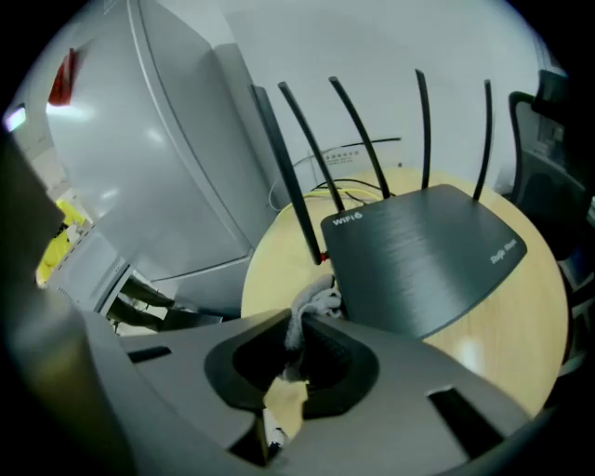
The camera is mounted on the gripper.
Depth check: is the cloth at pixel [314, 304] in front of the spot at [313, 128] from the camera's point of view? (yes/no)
Yes
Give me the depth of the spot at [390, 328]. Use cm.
Around 8.1 cm.
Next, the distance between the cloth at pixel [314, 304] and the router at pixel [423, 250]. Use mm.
Roughly 120 mm in a straight line.
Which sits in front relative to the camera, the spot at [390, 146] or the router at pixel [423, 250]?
The router at pixel [423, 250] is nearer the lens.
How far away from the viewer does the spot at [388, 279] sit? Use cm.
The depth is 10.8 cm.
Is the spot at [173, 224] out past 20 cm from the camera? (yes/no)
Yes
